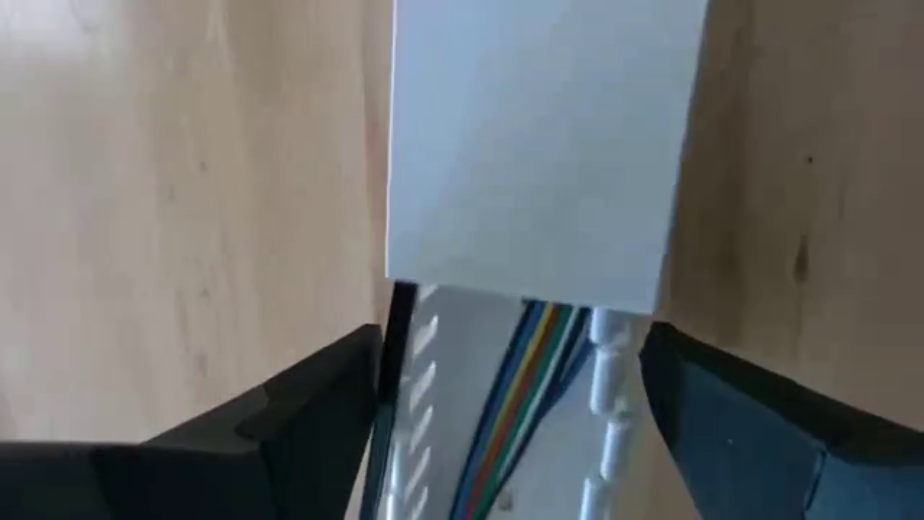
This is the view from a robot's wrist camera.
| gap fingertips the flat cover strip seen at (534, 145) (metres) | 0.050 |
